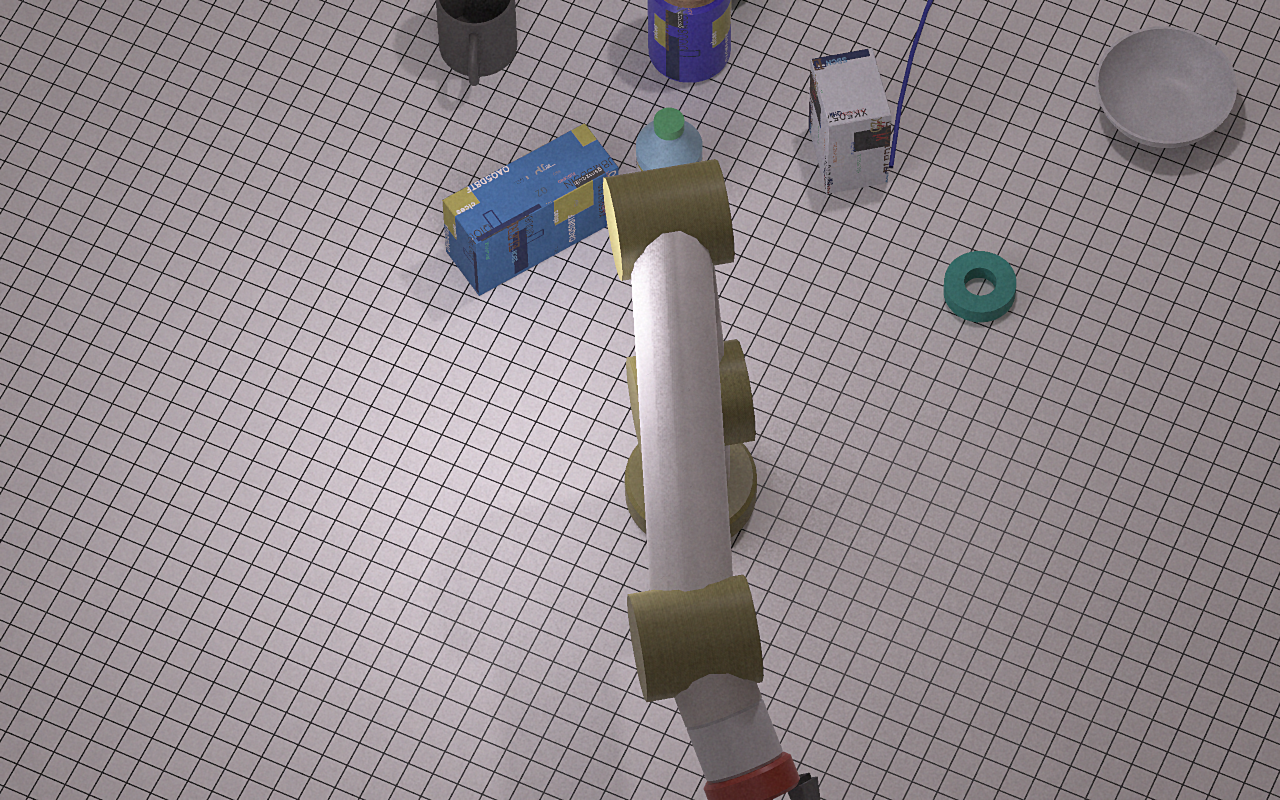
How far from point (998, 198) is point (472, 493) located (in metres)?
0.617

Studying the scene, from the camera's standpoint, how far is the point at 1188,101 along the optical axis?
5232 mm

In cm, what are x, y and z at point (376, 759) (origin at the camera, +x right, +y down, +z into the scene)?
(-24.6, 33.6, 486.9)

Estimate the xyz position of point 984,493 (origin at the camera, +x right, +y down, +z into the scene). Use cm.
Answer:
(33.1, 9.0, 500.9)

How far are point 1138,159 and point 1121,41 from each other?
12.1cm

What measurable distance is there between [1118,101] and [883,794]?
808 millimetres

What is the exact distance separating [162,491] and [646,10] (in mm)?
730

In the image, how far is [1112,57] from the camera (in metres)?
5.220

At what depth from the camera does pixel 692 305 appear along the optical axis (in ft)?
15.447

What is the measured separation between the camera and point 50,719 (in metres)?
4.894

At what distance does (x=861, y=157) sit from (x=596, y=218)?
268 mm

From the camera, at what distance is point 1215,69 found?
522.1cm

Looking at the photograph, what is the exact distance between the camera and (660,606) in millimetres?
4574

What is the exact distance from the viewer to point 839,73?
5111mm

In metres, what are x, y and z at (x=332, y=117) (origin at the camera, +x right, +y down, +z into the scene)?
(-0.309, -0.284, 5.237)

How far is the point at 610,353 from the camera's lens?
5.093 metres

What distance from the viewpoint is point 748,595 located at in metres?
4.578

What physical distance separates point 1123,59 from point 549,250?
0.614m
